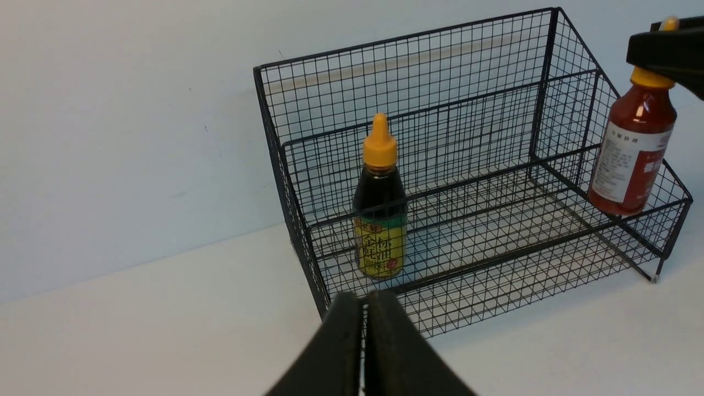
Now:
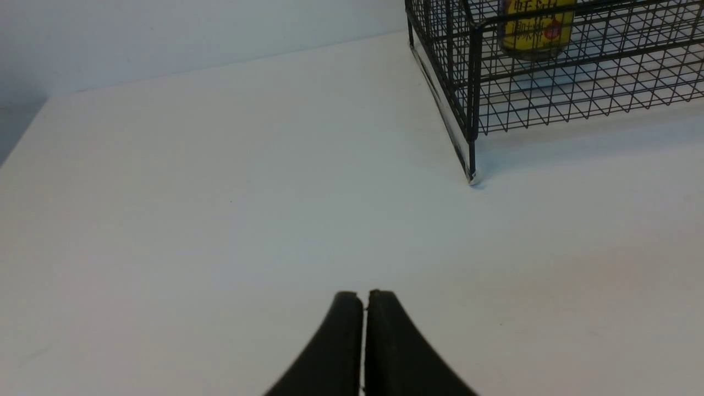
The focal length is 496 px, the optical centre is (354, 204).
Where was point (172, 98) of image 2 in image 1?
[83, 315]
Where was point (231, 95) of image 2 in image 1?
[140, 307]
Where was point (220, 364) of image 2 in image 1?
out of view
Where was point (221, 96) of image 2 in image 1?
[131, 309]
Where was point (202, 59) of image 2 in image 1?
[107, 268]
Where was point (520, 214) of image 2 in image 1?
out of view
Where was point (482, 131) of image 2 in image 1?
hidden
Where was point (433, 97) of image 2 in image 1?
[313, 298]
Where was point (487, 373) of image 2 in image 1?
out of view
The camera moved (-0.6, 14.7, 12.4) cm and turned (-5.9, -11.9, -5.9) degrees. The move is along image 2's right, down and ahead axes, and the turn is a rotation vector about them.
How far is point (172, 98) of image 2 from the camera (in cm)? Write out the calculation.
In image 1: (83, 315)
Lens distortion: small
Corrected for the turn = (83, 315) rotated by (5.9, 11.9, 5.9) degrees = (201, 235)
Shift in y = 235 − 98 = 137 px
Pixels from centre = 235 − 204 = 31 px
Depth = (focal length × move down − pixels from centre × move ahead) / shift = (496 × 14.7 − 31 × 12.4) / 137 = (7291.2 − 384.4) / 137 = 6906.8 / 137 = 50.4 cm
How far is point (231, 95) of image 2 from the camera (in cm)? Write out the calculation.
In image 1: (140, 307)
Lens distortion: small
Corrected for the turn = (140, 307) rotated by (5.9, 11.9, 5.9) degrees = (250, 234)
Shift in y = 234 − 95 = 139 px
Pixels from centre = 234 − 204 = 30 px
Depth = (focal length × move down − pixels from centre × move ahead) / shift = (496 × 14.7 − 30 × 12.4) / 139 = (7291.2 − 372) / 139 = 6919.2 / 139 = 49.8 cm
